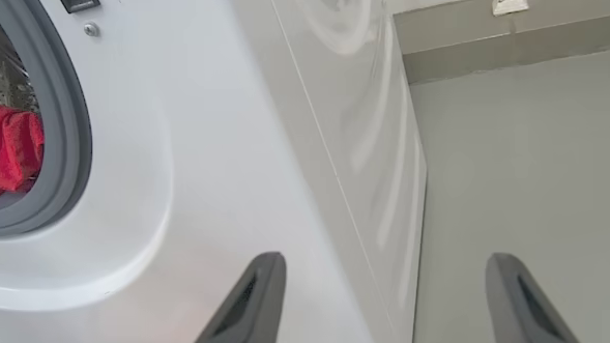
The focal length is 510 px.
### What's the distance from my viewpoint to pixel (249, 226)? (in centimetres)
Roughly 36.5 cm.

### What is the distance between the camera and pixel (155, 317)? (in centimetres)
Roughly 46.3 cm from the viewpoint.

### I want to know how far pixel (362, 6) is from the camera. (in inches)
Depth: 20.2 in.

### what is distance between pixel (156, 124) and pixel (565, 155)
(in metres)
About 0.606 m, straight-line.

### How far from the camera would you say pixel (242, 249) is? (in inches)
The camera is 15.0 in from pixel (242, 249).

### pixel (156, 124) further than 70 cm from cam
No.

